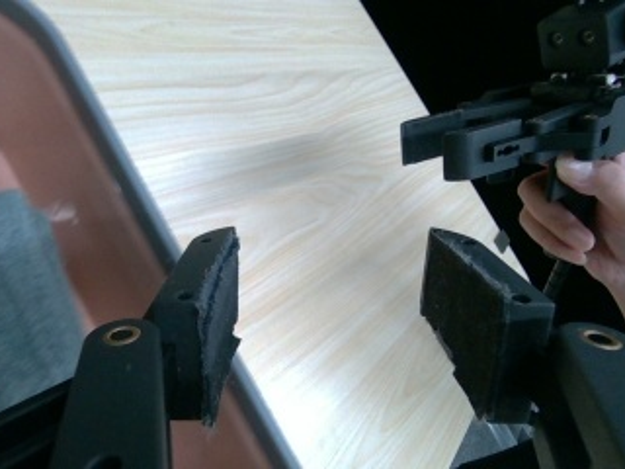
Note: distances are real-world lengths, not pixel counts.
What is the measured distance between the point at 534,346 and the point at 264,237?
25.5 centimetres

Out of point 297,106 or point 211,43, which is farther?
point 297,106

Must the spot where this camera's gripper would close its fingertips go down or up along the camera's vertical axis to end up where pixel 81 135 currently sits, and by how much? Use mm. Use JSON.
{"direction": "up", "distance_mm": 48}

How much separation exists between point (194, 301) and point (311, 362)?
240 mm

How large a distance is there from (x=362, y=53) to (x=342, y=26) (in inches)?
1.68

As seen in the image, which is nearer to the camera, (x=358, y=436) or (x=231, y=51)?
(x=358, y=436)

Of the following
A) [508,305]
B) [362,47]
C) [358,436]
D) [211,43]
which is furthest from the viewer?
[362,47]

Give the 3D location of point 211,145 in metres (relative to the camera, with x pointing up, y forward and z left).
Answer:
(0.067, 0.317, 0.076)

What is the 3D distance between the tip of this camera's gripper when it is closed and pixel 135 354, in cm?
6.2

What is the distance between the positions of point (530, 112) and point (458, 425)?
269 mm

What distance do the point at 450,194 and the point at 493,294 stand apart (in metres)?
0.505

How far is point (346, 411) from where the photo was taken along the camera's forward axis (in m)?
0.300

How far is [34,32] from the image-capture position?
0.540 feet

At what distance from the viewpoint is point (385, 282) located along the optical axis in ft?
1.282

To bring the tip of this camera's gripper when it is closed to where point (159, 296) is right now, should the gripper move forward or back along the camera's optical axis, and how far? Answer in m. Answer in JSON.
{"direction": "back", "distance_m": 0.040}

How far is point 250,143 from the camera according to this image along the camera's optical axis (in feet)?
1.139

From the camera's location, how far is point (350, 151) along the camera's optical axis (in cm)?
44.2

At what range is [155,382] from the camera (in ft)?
0.181

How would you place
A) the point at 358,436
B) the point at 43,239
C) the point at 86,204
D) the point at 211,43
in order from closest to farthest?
1. the point at 43,239
2. the point at 86,204
3. the point at 358,436
4. the point at 211,43

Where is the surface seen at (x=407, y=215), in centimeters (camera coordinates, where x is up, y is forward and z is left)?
(2.0, 46.3, -10.2)

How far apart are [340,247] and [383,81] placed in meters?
0.293

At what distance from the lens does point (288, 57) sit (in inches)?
17.13

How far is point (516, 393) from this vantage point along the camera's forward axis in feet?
0.246

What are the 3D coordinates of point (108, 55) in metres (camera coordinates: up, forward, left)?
(0.124, 0.287, 0.142)

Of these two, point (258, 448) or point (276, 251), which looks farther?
point (276, 251)

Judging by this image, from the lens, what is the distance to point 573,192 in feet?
0.863

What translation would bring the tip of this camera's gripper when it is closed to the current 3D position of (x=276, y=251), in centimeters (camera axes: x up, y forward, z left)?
(-0.5, 20.4, 3.2)
